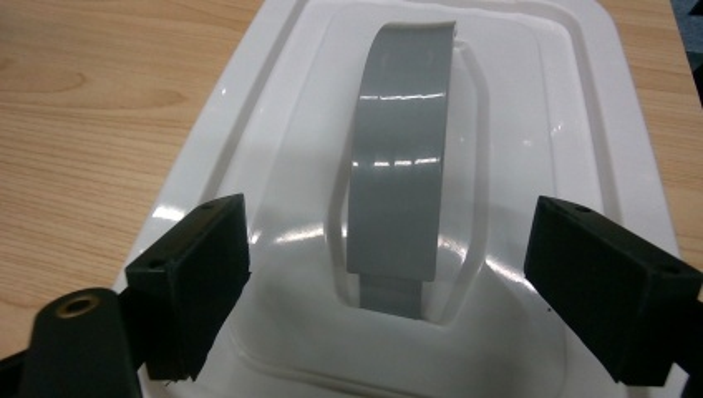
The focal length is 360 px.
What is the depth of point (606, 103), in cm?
15.7
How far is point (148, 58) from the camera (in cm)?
17.3
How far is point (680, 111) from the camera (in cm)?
15.6
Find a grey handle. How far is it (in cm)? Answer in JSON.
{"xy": [402, 181], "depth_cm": 9.4}
